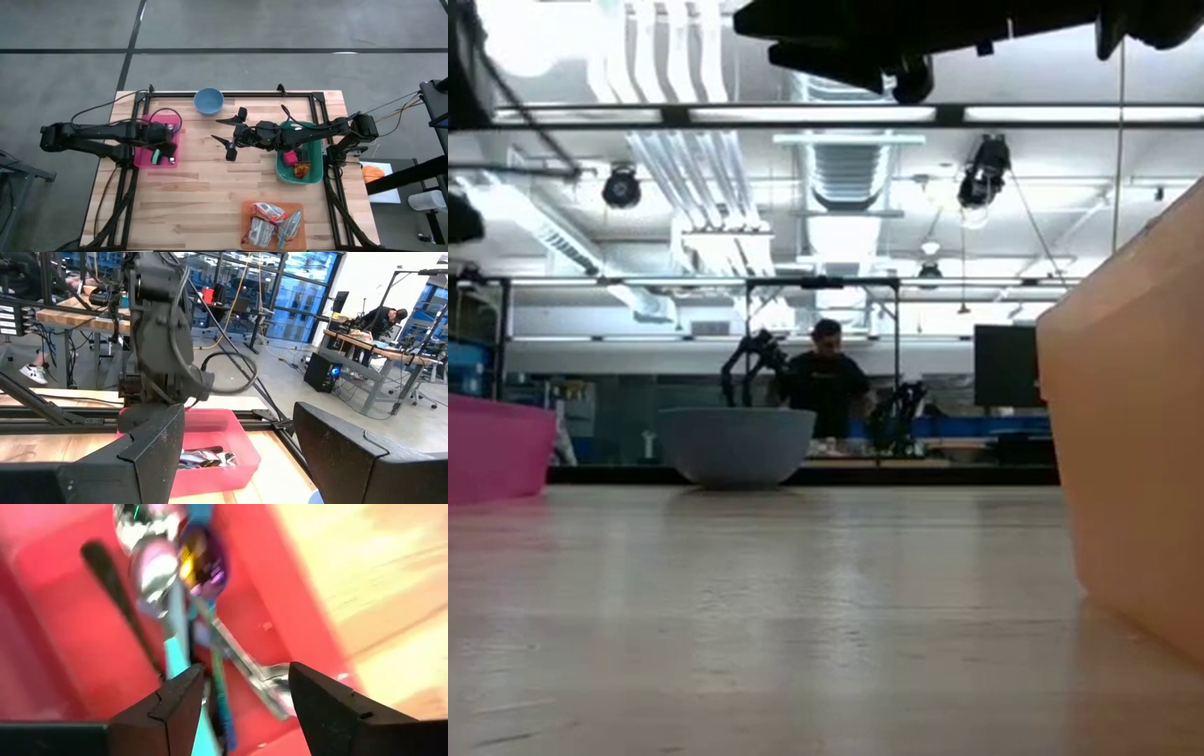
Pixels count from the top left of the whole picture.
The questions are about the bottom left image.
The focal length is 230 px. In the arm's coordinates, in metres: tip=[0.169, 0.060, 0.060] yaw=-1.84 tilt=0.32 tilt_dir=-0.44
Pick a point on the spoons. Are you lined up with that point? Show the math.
Spoons: pixel (192, 570)
Going straight down, the gripper lands at: (235, 655)
Error right in the image ~ -0.029 m
Error up in the image ~ 0.059 m
Image right, in the arm's axes = (cos(yaw), sin(yaw)) = (cos(-1.84), sin(-1.84)) = (-0.266, -0.964)
Image up, in the arm's axes = (-sin(yaw), cos(yaw)) = (0.964, -0.266)
Move = error right * image right + error up * image up = -0.029 * (-0.266, -0.964) + 0.059 * (0.964, -0.266) = (0.065, 0.012) m
New position = tip + move = (0.169, 0.060) + (0.065, 0.012) = (0.234, 0.072) m
Length of the move = sqrt(0.065**2 + 0.012**2) = 0.066 m
Lined up (within 0.02 m)? 0.066 >= 0.02, so no
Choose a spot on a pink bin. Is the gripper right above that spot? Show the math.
Pink bin: pixel (57, 623)
Going straight down, the gripper lands at: (235, 655)
Error right in the image ~ -0.137 m
Error up in the image ~ 0.026 m
Image right, in the arm's axes = (cos(yaw), sin(yaw)) = (cos(-1.84), sin(-1.84)) = (-0.266, -0.964)
Image up, in the arm's axes = (-sin(yaw), cos(yaw)) = (0.964, -0.266)
Move = error right * image right + error up * image up = -0.137 * (-0.266, -0.964) + 0.026 * (0.964, -0.266) = (0.062, 0.125) m
New position = tip + move = (0.169, 0.060) + (0.062, 0.125) = (0.231, 0.185) m
Length of the move = sqrt(0.062**2 + 0.125**2) = 0.140 m
Lined up (within 0.02 m)? 0.140 >= 0.02, so no
